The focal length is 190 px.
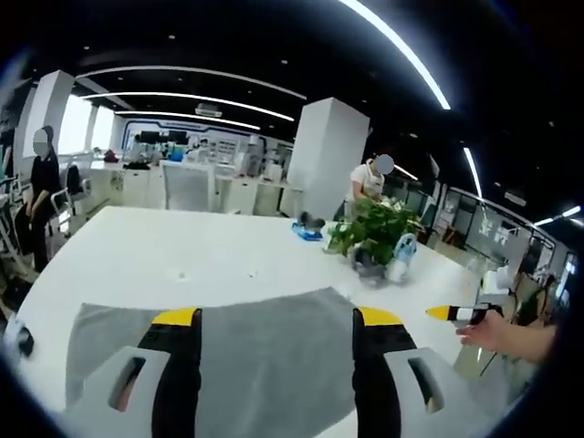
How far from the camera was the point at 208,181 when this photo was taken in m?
1.056

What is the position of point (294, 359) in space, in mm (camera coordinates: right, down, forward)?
(18, 264, 304)

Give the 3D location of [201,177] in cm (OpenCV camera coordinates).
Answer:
(-49.5, -26.3, 105.3)

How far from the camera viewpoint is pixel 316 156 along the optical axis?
10.845 ft

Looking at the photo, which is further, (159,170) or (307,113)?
(307,113)

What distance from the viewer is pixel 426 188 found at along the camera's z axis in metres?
1.618

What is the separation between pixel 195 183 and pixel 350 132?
324.6cm

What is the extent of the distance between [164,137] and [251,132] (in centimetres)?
289.2

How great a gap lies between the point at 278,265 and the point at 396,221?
19.13 inches

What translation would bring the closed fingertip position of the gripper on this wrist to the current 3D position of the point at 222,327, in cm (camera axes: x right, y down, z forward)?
(-12.7, 16.7, 22.0)

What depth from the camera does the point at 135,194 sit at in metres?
2.022

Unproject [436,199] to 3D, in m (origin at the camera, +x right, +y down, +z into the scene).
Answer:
(1.588, -0.235, 1.555)

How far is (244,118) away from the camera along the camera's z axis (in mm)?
5693

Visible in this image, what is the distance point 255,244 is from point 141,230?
483 mm

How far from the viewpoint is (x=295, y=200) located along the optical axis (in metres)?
3.726

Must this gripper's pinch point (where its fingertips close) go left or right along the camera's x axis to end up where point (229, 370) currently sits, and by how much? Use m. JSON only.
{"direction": "left", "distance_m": 0.092}

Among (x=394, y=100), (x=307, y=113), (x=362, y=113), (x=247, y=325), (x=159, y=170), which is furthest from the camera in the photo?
(x=307, y=113)

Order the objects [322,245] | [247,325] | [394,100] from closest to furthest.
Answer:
1. [247,325]
2. [322,245]
3. [394,100]

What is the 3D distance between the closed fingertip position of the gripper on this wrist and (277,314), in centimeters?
34.6

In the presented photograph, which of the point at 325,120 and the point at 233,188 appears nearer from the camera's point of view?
the point at 233,188

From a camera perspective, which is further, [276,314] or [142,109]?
[142,109]

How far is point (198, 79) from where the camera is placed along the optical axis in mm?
3134

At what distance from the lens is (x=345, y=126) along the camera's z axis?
3239 millimetres

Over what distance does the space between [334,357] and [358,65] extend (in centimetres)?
323.9

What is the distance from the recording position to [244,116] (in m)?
5.623

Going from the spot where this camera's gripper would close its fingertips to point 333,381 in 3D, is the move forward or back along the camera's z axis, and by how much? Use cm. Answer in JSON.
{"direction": "forward", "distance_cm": 13.2}

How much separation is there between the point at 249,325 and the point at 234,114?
257.45 inches
